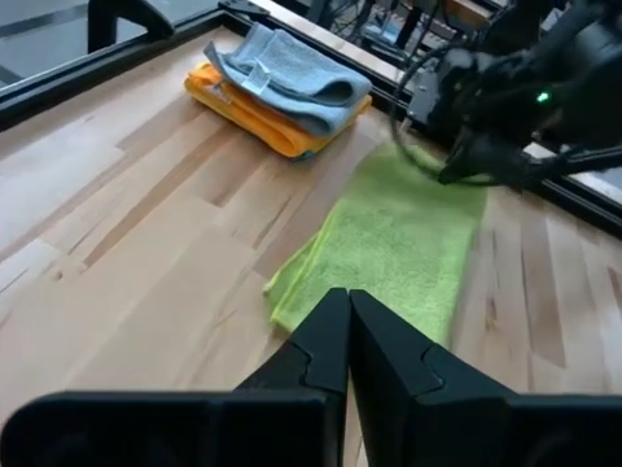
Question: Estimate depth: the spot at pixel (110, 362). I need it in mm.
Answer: 260

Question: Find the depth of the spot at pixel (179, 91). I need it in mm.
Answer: 475

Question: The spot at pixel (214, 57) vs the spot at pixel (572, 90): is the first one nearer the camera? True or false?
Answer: False.

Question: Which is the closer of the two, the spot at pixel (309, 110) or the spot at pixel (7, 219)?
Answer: spot at pixel (7, 219)

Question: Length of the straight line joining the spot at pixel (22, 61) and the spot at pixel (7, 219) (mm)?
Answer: 1877

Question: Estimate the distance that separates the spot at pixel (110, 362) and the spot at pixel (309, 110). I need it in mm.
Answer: 285

